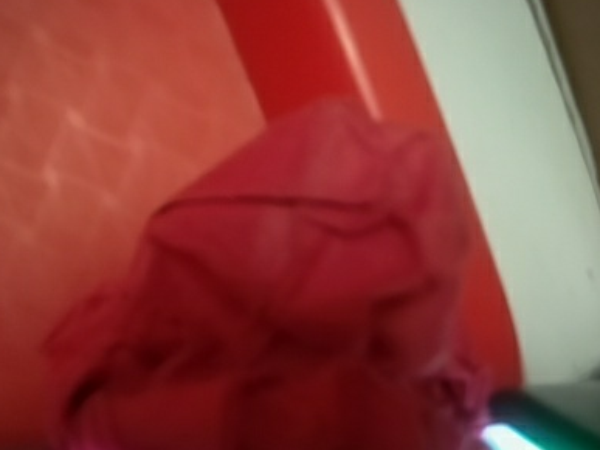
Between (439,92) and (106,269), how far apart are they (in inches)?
2.56

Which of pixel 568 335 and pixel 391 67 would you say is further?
pixel 568 335

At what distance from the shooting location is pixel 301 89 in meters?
0.069

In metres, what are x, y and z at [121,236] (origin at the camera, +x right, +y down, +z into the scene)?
(-0.023, 0.001, 0.067)

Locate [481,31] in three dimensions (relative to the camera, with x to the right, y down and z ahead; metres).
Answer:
(0.034, -0.037, 0.099)

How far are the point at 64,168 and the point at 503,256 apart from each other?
0.076 metres

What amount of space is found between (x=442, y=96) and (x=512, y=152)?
0.70 inches

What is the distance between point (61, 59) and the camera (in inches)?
2.67

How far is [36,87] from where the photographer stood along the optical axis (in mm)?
66

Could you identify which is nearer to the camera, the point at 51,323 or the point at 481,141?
the point at 51,323

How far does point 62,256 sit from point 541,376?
8.8 cm

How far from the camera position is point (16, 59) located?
0.216 feet

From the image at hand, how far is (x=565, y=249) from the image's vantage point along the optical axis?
101mm

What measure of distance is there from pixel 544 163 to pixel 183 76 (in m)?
0.071

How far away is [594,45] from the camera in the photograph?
9.7 centimetres

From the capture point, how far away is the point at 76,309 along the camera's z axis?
0.064 meters

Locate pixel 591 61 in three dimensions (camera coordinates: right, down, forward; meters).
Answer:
(0.056, -0.032, 0.098)

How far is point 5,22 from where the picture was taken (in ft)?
0.216

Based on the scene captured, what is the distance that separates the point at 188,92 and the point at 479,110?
5.5cm

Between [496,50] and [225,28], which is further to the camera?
[496,50]

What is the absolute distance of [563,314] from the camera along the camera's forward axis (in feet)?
0.325
